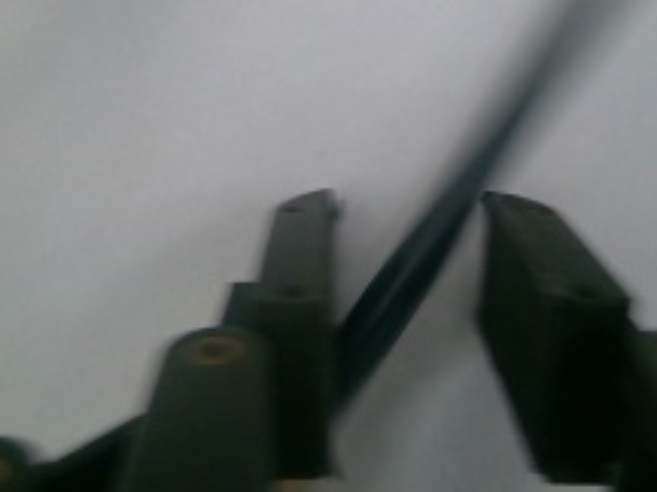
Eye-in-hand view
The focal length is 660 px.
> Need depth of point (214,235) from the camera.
Somewhere near 4.4 inches.
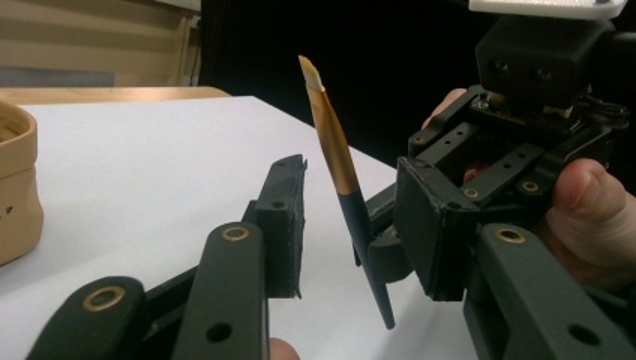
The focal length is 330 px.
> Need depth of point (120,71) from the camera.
Somewhere near 61.6 inches.
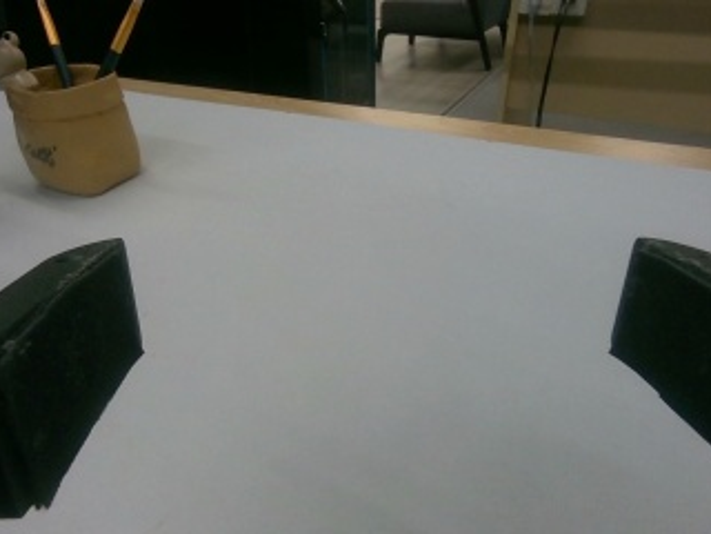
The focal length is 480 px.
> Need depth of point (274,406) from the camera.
Somewhere near 7.6 inches.
